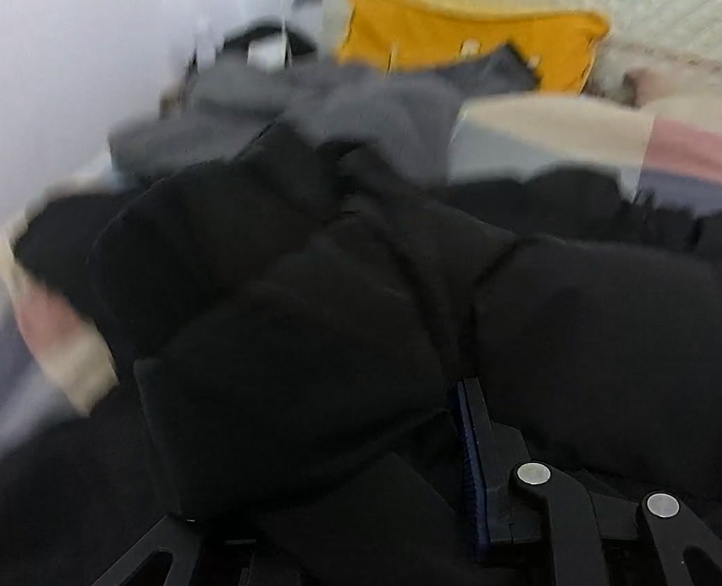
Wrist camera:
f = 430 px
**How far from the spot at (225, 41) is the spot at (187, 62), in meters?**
Estimated: 0.16 metres.

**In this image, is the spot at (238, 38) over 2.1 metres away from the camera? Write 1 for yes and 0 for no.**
0

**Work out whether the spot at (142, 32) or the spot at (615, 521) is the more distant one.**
The spot at (142, 32), it's more distant.

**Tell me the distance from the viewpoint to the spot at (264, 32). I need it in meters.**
Roughly 1.24 metres from the viewpoint.

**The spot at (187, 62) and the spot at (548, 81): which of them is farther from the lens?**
The spot at (187, 62), it's more distant.

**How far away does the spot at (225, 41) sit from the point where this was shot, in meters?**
Maybe 1.30 metres.

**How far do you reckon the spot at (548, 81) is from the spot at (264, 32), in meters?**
It's about 1.02 metres.

